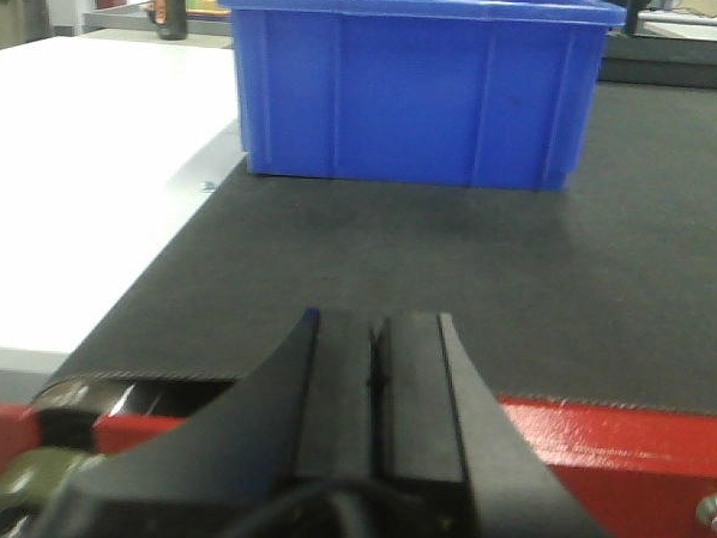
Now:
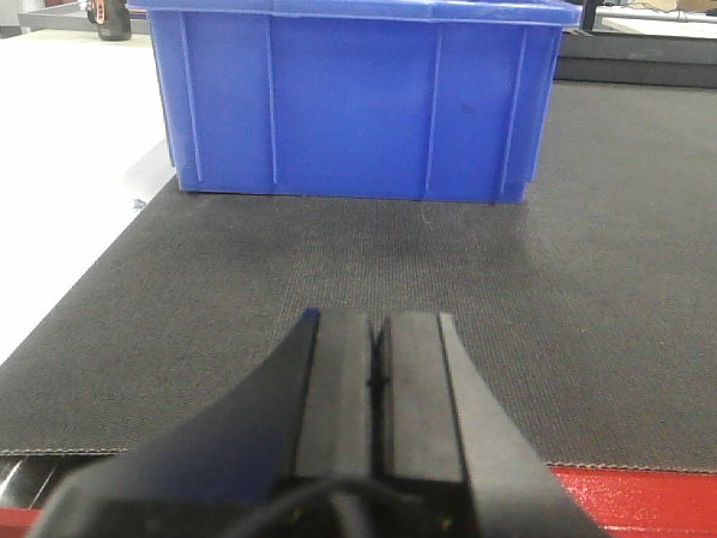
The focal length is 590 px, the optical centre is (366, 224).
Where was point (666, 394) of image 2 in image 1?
[693, 353]
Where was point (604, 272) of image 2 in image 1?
[641, 253]
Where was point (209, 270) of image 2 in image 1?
[281, 239]
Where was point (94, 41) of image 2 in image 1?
[151, 40]
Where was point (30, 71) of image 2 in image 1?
[99, 65]
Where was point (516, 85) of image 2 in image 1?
[561, 80]
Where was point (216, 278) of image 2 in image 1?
[288, 246]
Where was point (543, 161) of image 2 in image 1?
[584, 154]
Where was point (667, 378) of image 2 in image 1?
[695, 340]
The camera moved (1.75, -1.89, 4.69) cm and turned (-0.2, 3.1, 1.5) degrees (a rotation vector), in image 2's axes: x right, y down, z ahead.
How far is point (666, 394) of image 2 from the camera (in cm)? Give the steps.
In image 1: (693, 353)
Lens distortion: small
Without the rotation = (693, 353) rotated by (0.2, -3.1, -1.5) degrees = (655, 339)
Shift in y = 339 - 394 = -55 px
Pixels from centre = 339 - 224 = 115 px
Depth = (focal length * move down - pixels from centre * move ahead) / shift = (590 * (-1.89) - 115 * 4.69) / (-55) = (-1115.1 - 539.35) / (-55) = -1654.45 / (-55) = 30.1 cm
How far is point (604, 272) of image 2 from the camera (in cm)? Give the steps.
In image 1: (641, 253)
Lens distortion: small
Without the rotation = (641, 253) rotated by (0.2, -3.1, -1.5) degrees = (604, 244)
Shift in y = 244 - 272 = -28 px
Pixels from centre = 244 - 224 = 20 px
Depth = (focal length * move down - pixels from centre * move ahead) / shift = (590 * (-1.89) - 20 * 4.69) / (-28) = (-1115.1 - 93.8) / (-28) = -1208.9 / (-28) = 43.2 cm
